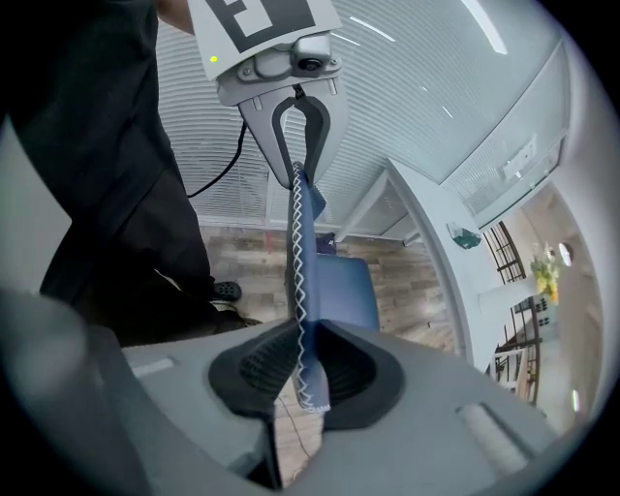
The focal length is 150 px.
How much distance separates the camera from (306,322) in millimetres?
101

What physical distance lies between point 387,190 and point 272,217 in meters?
0.809

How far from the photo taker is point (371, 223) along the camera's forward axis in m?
1.190

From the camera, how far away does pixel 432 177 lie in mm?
760

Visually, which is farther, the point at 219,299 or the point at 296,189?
the point at 219,299

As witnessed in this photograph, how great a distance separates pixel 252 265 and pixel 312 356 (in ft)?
3.071

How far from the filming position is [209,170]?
2.038 feet

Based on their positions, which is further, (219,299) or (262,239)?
(262,239)

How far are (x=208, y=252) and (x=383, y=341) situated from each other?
1110 millimetres

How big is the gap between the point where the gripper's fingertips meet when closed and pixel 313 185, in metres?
0.135

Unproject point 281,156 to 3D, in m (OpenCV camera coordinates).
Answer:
(-0.029, -0.091, 0.129)

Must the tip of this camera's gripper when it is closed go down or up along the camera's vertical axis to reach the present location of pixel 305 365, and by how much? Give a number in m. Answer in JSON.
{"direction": "down", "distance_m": 0.037}

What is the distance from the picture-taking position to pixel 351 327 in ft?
0.284

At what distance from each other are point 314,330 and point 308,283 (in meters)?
0.036

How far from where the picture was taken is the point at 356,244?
130.4cm

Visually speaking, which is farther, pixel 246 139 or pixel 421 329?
pixel 421 329

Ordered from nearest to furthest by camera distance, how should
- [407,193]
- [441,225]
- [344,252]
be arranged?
1. [441,225]
2. [407,193]
3. [344,252]

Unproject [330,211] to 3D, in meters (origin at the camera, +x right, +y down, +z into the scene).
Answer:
(0.141, -0.262, 1.021)

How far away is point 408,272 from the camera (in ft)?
4.425

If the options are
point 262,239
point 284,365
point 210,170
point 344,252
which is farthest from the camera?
point 344,252

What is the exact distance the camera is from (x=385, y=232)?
52.99 inches

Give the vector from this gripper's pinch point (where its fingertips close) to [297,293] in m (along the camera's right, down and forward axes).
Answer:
(-0.003, -0.019, 0.002)

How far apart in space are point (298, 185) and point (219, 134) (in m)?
0.671

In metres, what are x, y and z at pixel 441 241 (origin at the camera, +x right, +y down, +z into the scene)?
(0.451, -0.023, 0.407)

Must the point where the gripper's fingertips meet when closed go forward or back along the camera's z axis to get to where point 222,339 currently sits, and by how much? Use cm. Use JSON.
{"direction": "back", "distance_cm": 4.5}

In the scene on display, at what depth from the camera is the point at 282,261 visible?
1.031m

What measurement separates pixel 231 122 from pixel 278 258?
83.7 centimetres
